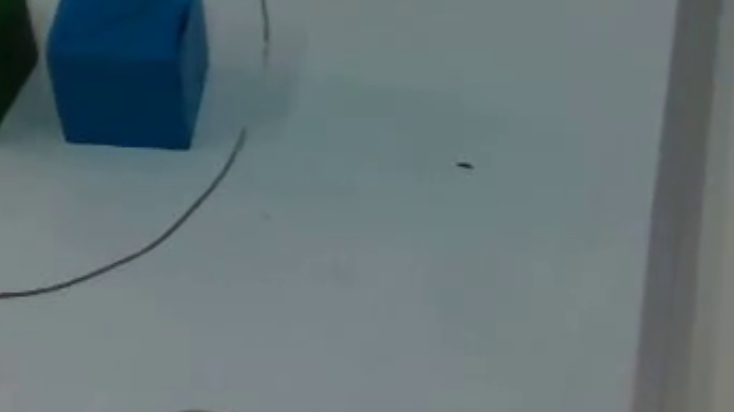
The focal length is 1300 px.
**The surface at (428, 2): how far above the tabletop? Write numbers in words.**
zero centimetres

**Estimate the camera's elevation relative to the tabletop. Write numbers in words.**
thirty-seven centimetres

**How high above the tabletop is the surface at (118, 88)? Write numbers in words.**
four centimetres

